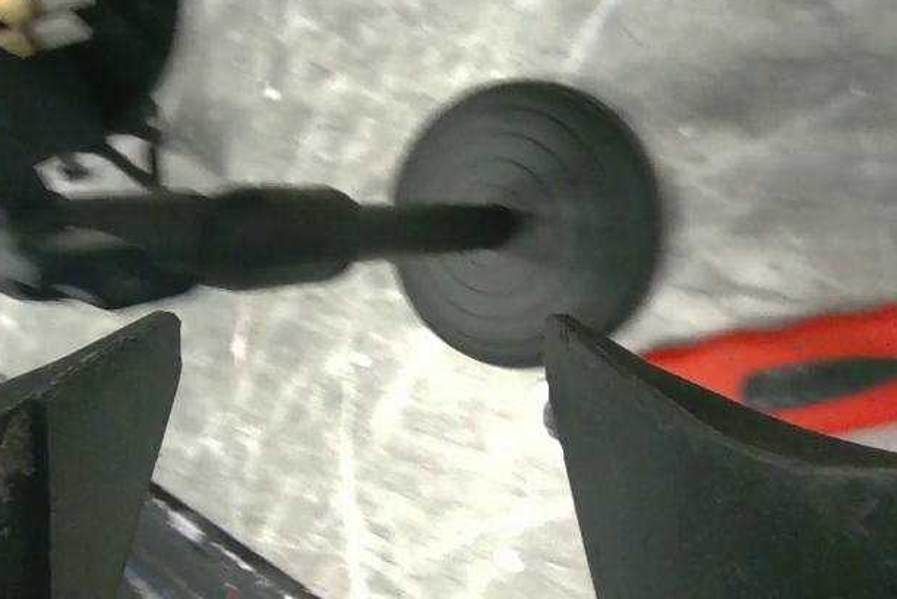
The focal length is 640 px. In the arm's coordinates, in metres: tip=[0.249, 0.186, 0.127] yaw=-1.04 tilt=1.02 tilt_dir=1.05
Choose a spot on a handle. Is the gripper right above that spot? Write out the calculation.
Handle: pixel (843, 372)
Where the gripper would land: (545, 289)
Gap right in the image ≈ 0.088 m
Gap up in the image ≈ -0.018 m
Image right, in the arm's axes = (cos(yaw), sin(yaw)) = (cos(-1.04), sin(-1.04)) = (0.506, -0.862)
Image up, in the arm's axes = (-sin(yaw), cos(yaw)) = (0.862, 0.506)
Move = gap right * image right + gap up * image up = 0.088 * (0.506, -0.862) + (-0.018) * (0.862, 0.506) = (0.029, -0.085) m
New position = tip + move = (0.249, 0.186) + (0.029, -0.085) = (0.278, 0.101) m
Distance to move = sqrt(0.029^2 + (-0.085)^2) = 0.090 m
Lined up (within 0.02 m)? 0.090 >= 0.02, so no
